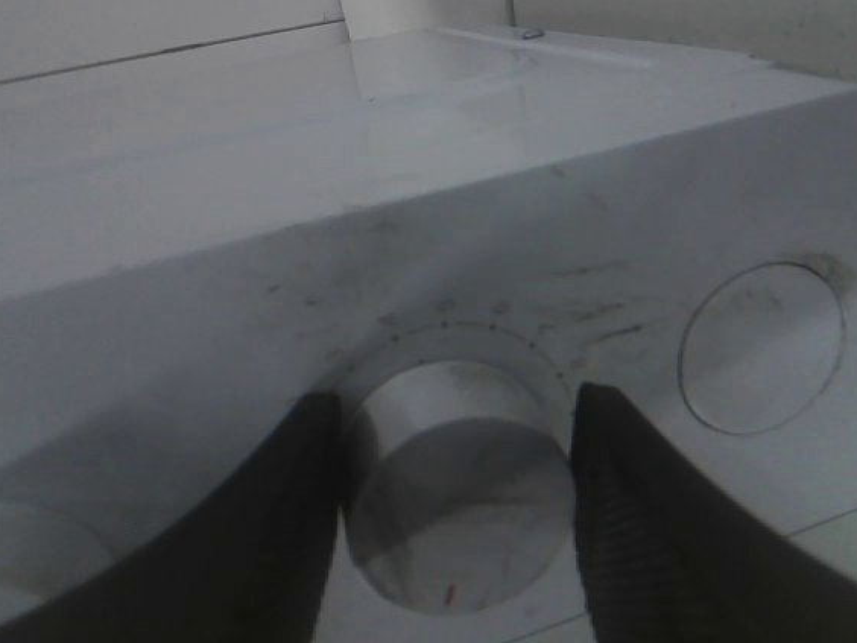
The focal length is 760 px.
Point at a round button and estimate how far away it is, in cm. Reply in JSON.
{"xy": [763, 345], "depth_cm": 14.6}
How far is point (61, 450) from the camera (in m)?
0.117
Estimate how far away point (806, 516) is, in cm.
16.3
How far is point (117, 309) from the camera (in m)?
0.113
